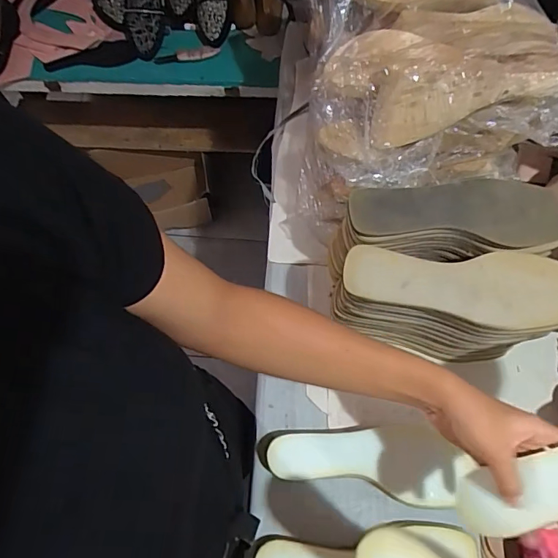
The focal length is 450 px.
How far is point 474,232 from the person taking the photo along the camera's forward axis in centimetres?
49.0

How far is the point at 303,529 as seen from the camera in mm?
537

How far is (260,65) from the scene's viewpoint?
1.02 m

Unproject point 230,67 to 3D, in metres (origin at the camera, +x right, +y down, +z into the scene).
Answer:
(-0.111, -0.486, 1.020)

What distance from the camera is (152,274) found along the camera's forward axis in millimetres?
286

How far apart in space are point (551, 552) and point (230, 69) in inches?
39.91

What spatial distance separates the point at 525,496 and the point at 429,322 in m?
0.19

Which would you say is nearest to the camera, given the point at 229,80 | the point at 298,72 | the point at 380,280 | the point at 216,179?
the point at 380,280

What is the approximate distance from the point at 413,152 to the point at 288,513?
0.45 meters

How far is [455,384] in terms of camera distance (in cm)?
37.3

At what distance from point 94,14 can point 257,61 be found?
43.1cm

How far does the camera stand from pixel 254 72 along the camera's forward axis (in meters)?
1.02

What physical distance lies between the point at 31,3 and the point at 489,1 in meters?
1.07

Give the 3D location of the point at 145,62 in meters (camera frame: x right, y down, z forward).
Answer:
(-0.307, -0.496, 1.017)

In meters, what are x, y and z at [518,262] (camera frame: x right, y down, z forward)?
(0.258, -0.017, 0.481)

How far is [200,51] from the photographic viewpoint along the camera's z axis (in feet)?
3.35

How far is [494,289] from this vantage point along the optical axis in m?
0.46

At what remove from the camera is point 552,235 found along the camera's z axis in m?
0.49

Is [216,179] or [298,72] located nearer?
[298,72]

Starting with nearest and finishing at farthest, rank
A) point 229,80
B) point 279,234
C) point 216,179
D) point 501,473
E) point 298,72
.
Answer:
point 501,473, point 279,234, point 298,72, point 229,80, point 216,179

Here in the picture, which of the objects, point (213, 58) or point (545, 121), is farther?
point (213, 58)

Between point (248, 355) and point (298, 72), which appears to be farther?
point (298, 72)

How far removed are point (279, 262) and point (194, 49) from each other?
654 millimetres
